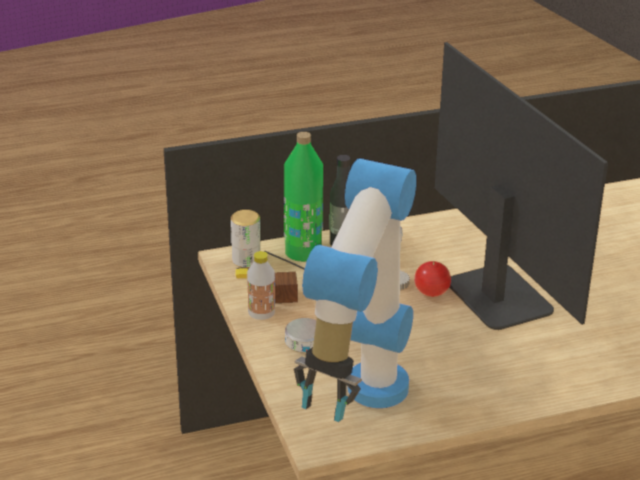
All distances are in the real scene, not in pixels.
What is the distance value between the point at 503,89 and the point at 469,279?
0.485 m

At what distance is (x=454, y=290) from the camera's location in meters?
2.973

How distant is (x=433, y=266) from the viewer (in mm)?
2933

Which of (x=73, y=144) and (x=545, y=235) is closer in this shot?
(x=545, y=235)

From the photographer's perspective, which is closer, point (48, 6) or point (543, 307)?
point (543, 307)

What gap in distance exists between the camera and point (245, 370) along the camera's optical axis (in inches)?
146.58

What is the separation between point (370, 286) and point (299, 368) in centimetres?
21.0

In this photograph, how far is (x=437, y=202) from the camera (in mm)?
3630

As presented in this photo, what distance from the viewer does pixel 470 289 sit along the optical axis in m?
2.974

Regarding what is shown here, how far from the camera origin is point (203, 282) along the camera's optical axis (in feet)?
11.552

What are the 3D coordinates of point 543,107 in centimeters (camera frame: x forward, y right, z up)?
(357.6, 60.6, 35.9)

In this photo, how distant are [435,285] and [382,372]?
0.371 m

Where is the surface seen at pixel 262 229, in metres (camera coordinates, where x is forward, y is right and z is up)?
(3.493, -0.152, 0.028)

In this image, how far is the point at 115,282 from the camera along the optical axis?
14.498ft

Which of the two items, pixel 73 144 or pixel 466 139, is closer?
pixel 466 139

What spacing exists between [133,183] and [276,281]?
2.169 metres

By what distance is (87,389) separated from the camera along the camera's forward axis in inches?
155.06
